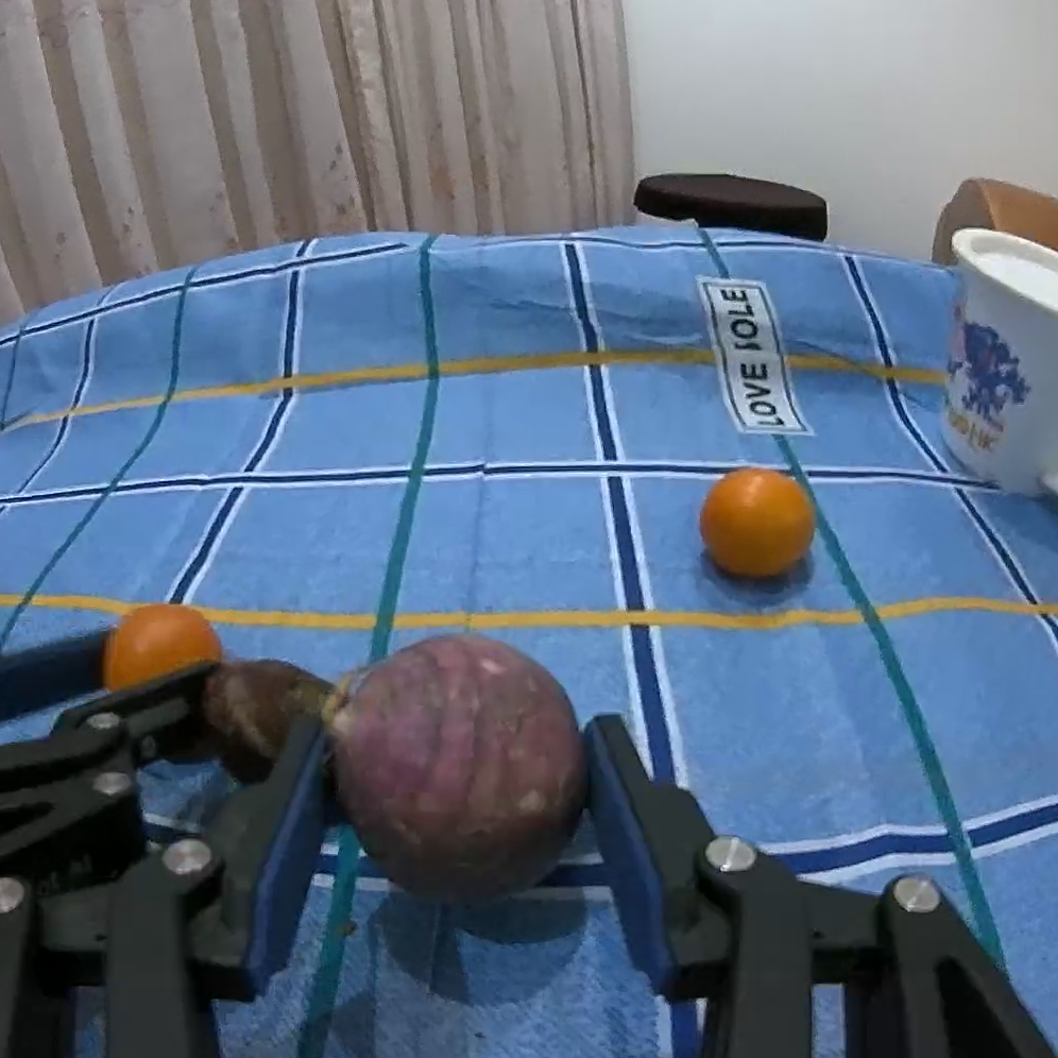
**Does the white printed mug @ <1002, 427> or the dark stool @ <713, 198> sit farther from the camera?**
dark stool

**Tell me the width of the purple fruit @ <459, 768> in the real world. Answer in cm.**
4.1

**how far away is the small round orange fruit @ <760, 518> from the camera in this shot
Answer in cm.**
18.0

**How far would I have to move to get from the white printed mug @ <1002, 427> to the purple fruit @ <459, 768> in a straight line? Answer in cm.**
26.6

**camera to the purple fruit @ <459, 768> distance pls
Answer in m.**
0.096

